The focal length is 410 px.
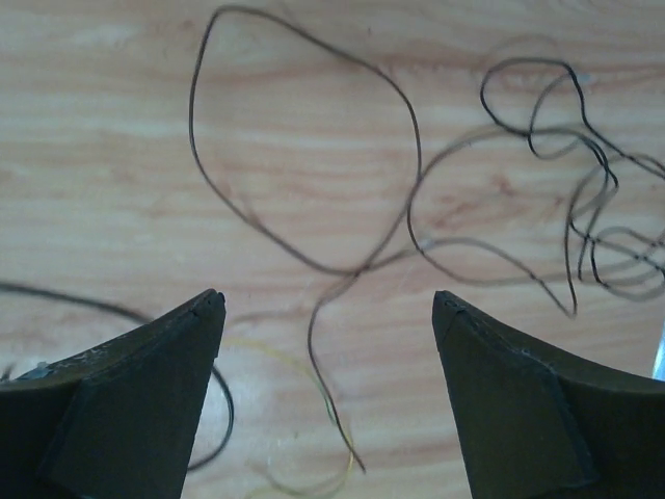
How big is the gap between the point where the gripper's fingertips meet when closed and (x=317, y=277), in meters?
0.09

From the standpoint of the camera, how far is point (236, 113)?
0.21m

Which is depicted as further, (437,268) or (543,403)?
(437,268)

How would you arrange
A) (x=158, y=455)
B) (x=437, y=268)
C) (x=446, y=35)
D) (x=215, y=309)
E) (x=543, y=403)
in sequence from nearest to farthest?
1. (x=543, y=403)
2. (x=158, y=455)
3. (x=215, y=309)
4. (x=446, y=35)
5. (x=437, y=268)

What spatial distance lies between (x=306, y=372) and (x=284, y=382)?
1.5 centimetres

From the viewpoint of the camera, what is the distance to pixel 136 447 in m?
0.08

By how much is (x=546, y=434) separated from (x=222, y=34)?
20.7 centimetres

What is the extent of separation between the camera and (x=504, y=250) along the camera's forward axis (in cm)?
25.2

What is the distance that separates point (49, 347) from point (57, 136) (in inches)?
4.59

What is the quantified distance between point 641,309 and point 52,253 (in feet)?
1.23

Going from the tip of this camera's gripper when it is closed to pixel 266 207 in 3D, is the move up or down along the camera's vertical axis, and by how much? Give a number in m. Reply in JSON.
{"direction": "up", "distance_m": 0.041}

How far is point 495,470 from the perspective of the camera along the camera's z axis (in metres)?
0.10

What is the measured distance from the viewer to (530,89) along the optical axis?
0.746ft

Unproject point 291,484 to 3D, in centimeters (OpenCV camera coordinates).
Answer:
(-2.6, 16.4, 27.6)

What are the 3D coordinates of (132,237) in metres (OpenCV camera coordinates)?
(-0.106, -0.005, 0.216)

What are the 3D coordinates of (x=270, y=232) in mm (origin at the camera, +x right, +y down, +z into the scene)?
(-33, -8, 227)

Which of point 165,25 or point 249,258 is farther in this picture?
point 249,258

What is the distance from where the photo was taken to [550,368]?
7.8cm

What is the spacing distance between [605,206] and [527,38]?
0.12 meters

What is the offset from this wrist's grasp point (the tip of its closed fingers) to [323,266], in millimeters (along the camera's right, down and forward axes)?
(3, -8, 88)

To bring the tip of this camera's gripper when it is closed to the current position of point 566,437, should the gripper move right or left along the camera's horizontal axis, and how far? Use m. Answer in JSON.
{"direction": "right", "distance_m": 0.046}

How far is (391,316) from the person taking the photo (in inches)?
9.94

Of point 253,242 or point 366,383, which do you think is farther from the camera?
point 366,383

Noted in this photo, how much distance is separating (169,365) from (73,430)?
38 mm

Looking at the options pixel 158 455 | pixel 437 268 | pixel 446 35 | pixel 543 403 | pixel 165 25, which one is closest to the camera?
pixel 543 403

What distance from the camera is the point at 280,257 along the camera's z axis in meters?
0.23

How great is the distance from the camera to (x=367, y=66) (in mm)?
211
